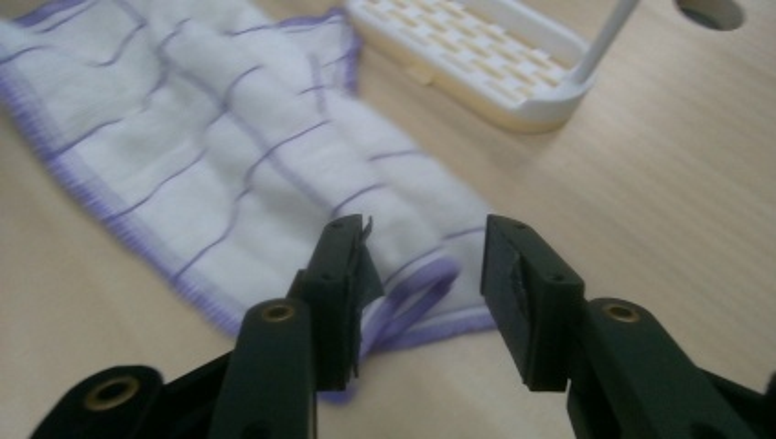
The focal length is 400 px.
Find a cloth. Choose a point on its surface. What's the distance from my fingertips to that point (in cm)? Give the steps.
Where the fingertips would meet: at (418, 250), depth ≈ 11.2 cm
Cloth: at (194, 123), depth ≈ 21.2 cm
Forward = object depth - fingertip depth = 21.2 - 11.2 = 10.0 cm
Right of the fingertips ≈ -11.2 cm
Down from the fingertips ≈ -6.1 cm
Total distance = √(forward² + right² + down²) = √(10.0² + (-11.2)² + (-6.1)²) = 16.2 cm
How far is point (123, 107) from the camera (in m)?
0.219
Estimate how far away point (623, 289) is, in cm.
18.5
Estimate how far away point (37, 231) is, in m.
0.187
